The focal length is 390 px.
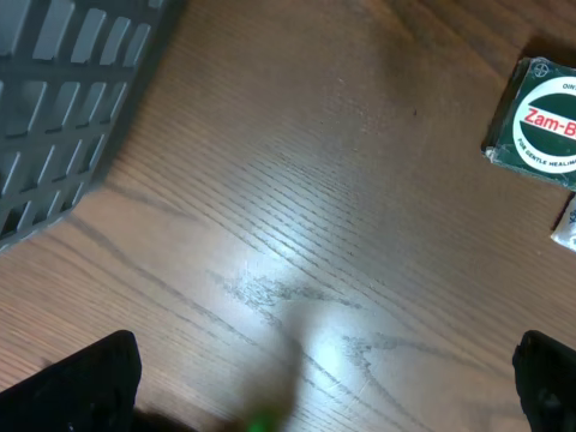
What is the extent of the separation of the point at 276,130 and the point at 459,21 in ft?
0.451

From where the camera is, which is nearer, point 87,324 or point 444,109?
point 444,109

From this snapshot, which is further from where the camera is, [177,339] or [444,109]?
[177,339]

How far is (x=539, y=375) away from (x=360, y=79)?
0.717ft

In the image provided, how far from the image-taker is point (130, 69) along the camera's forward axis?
0.240 m

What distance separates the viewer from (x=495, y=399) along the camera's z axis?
0.293m

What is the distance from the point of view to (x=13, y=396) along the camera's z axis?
0.229 ft

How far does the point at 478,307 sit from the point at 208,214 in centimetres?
21.6

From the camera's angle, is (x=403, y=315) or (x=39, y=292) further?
(x=39, y=292)

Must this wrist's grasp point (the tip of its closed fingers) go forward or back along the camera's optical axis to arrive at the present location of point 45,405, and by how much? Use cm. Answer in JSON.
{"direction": "back", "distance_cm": 2.3}

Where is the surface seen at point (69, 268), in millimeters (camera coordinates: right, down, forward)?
(-186, 45, 350)

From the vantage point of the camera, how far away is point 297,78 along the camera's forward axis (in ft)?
0.874

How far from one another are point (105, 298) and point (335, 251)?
0.206 metres

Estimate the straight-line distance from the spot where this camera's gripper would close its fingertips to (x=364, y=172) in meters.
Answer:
0.194

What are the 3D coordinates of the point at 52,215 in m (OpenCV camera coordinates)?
(-0.149, 0.000, 0.261)

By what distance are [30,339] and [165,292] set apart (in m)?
0.152

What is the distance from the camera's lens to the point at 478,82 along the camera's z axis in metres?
0.241

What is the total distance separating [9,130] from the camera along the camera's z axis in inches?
6.92

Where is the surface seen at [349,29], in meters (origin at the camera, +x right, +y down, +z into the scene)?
(0.041, -0.122, 0.251)

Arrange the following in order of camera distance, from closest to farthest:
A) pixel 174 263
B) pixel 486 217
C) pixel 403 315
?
pixel 486 217 → pixel 403 315 → pixel 174 263

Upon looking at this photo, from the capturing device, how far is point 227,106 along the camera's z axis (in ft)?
0.926

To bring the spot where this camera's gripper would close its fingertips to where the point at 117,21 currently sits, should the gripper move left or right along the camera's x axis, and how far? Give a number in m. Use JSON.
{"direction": "left", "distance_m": 0.092}

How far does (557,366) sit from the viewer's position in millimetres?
72

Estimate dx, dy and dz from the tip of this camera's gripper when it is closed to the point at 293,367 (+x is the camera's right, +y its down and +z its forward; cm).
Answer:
(-0.3, 9.3, 23.1)

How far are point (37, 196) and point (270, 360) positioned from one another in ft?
0.682

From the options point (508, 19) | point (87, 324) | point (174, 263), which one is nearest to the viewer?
point (508, 19)

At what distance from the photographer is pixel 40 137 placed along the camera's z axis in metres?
0.199
